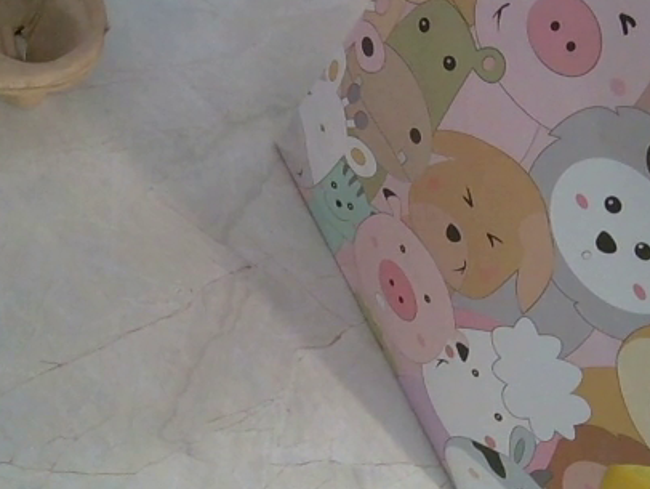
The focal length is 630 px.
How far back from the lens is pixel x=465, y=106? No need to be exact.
22 centimetres
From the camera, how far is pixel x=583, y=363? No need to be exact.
21 centimetres
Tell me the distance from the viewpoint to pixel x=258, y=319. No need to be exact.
28 centimetres
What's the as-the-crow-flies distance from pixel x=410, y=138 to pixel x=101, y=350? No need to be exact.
15 centimetres
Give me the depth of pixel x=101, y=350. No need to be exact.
25 centimetres
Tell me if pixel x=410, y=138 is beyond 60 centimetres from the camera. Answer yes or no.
No
